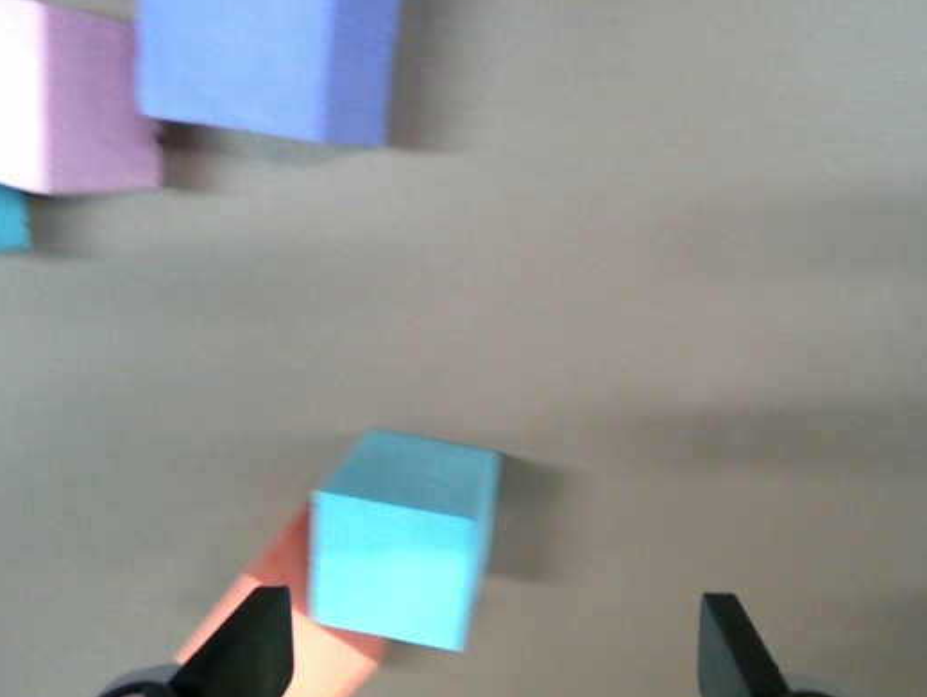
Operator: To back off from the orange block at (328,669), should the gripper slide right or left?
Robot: Right.
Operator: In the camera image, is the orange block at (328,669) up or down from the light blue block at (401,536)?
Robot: Down.
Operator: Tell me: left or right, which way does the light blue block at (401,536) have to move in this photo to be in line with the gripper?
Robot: Right.
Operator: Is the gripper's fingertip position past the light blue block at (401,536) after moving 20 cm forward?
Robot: Yes.
